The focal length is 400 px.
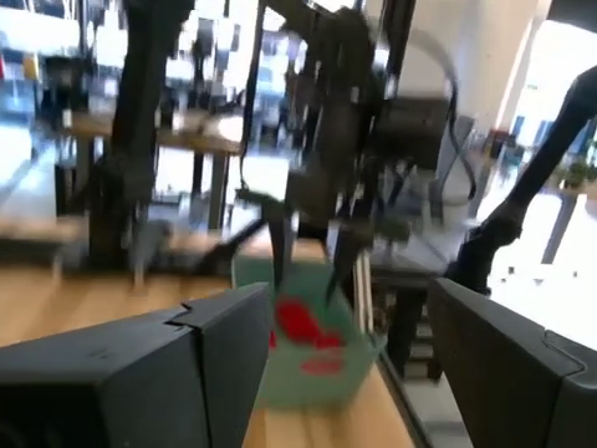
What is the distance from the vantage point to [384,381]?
466 mm

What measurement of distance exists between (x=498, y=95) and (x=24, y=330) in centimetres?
446.3

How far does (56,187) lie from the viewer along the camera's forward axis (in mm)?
2372

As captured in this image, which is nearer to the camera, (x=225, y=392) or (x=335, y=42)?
(x=225, y=392)

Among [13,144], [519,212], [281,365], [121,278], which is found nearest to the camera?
[281,365]

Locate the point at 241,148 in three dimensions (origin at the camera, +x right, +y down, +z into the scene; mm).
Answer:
(-259, -347, 1874)

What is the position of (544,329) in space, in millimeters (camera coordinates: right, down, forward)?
(46, 20, 73)

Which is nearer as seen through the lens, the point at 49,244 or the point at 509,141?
the point at 49,244

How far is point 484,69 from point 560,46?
39.34 inches

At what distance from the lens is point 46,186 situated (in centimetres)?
308.2

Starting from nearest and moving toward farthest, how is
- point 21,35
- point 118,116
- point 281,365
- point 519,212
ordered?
point 281,365
point 118,116
point 519,212
point 21,35

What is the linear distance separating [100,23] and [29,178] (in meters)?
1.550

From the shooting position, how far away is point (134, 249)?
60.5 centimetres

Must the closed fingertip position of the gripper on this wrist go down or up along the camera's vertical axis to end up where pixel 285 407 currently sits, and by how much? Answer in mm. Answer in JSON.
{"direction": "down", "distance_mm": 163}

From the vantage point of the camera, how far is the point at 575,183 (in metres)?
2.873

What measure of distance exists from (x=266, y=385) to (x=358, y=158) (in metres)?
0.237

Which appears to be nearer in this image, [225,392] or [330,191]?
[225,392]

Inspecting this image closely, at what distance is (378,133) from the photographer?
0.392m

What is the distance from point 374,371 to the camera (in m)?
0.480

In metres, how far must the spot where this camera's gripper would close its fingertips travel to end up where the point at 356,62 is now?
0.322

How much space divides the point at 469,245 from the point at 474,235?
0.067 feet

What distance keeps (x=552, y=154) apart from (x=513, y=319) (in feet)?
2.199

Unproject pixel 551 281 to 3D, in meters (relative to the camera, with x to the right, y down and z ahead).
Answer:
(2.105, 0.481, 3.248)

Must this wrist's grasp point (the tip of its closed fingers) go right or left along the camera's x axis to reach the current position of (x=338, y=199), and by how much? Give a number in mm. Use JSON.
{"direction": "right", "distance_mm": 26}

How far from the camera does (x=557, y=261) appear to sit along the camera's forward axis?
144.53 inches

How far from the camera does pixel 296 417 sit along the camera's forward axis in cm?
39.5

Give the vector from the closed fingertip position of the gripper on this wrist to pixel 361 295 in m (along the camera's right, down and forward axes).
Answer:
(0.076, 0.082, 0.465)
